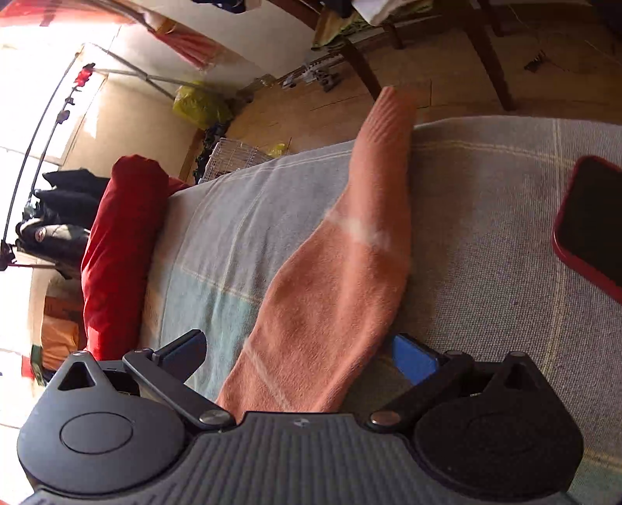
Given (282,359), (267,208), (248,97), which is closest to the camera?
(282,359)

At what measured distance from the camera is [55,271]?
1.432 meters

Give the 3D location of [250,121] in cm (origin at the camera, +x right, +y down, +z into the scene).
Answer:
(-31.0, -88.8, 158.2)

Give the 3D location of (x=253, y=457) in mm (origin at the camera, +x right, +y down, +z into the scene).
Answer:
(-9, 35, 45)

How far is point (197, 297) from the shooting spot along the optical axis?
33.8 centimetres

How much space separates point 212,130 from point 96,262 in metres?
1.640

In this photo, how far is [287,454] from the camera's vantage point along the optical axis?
1.83 inches

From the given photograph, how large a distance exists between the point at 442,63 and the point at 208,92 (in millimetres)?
1560

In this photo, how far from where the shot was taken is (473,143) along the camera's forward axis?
0.151m

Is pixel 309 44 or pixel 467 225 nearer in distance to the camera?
pixel 467 225

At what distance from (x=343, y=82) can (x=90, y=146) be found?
1925 mm

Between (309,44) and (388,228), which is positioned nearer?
(388,228)

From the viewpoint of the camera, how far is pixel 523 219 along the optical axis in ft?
0.390

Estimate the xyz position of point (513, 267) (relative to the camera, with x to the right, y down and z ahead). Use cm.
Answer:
(10.6, 0.0, 11.7)

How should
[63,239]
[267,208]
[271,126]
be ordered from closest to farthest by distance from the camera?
1. [267,208]
2. [63,239]
3. [271,126]

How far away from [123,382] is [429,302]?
0.481ft

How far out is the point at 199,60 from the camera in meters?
1.259

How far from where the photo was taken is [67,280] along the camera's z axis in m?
1.445

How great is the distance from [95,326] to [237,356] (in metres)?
0.488

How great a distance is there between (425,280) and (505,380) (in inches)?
3.66

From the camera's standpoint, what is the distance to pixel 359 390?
158mm

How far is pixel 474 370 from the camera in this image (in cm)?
7.7
